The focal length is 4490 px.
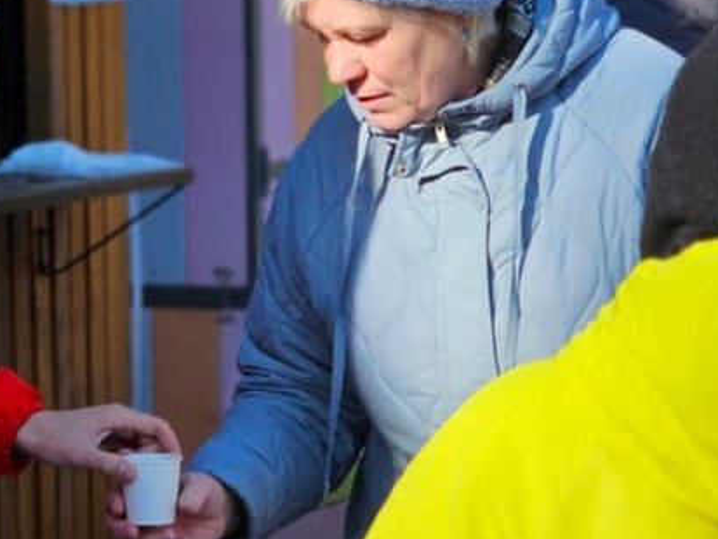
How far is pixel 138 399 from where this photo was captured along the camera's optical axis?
1032 cm

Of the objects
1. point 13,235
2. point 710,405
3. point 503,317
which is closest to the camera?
point 710,405

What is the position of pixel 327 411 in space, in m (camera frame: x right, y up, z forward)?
(-0.04, -0.17, 5.48)

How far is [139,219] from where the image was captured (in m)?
9.57

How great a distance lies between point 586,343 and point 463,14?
1842mm

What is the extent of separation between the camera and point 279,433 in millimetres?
5398

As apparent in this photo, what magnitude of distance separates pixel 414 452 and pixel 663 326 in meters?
2.08

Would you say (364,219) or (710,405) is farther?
(364,219)

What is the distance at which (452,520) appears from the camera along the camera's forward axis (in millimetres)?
3287

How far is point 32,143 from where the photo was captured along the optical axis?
9.34 meters

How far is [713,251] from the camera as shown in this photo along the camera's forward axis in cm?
328

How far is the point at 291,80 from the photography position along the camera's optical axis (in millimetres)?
10916

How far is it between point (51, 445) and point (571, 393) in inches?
73.8

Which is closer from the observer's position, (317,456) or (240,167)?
(317,456)

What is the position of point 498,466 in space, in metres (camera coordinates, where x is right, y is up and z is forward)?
(0.10, -0.14, 3.29)

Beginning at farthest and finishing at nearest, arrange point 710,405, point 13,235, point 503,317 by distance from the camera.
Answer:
point 13,235, point 503,317, point 710,405

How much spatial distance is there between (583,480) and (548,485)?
3 centimetres

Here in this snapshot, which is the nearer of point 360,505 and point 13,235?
point 360,505

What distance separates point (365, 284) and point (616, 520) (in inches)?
81.6

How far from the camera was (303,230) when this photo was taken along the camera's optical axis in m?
5.41

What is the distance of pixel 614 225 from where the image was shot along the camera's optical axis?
17.0 feet

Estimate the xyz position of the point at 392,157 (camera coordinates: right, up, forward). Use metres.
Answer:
(0.04, 0.13, 5.30)

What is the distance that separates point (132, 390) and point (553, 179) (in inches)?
201
